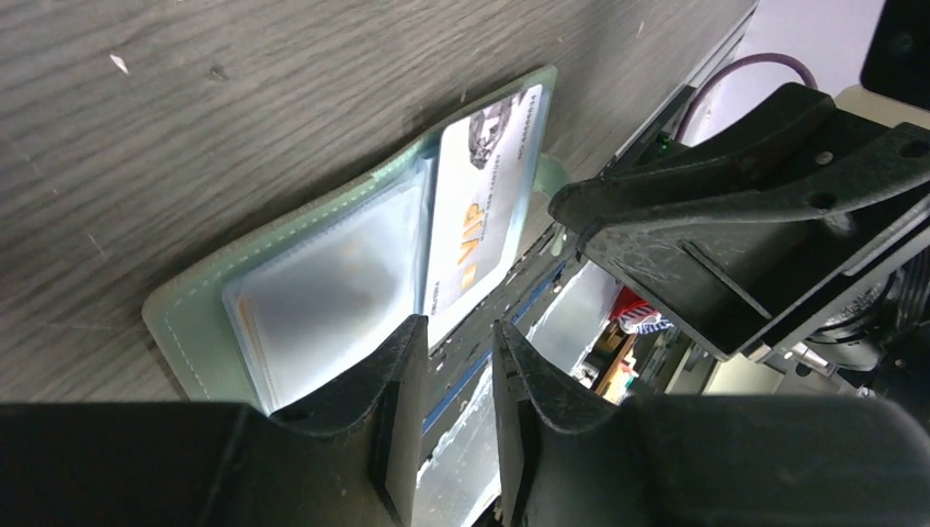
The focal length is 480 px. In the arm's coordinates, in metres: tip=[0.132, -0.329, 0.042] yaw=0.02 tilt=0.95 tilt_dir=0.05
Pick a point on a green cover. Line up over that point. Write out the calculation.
Green cover: pixel (185, 318)
Where the gripper would land: (400, 290)
Error right in the picture: about -0.055 m
Error up in the picture: about 0.043 m (measured in the arm's xy plane; from this camera angle, the point appears below the landing spot)
Picture right, in the arm's axes = (cos(yaw), sin(yaw)) = (cos(0.02), sin(0.02)) = (1.000, 0.020)
Picture up, in the arm's axes = (-sin(yaw), cos(yaw)) = (-0.020, 1.000)
Move = error right * picture right + error up * picture up = -0.055 * (1.000, 0.020) + 0.043 * (-0.020, 1.000) = (-0.056, 0.042) m
Goal = tip + move = (0.132, -0.329) + (-0.056, 0.042) = (0.076, -0.287) m
Length of the move = sqrt((-0.056)^2 + 0.042^2) = 0.070 m
Lined up before moving (within 0.02 m)? 0.070 >= 0.02, so no
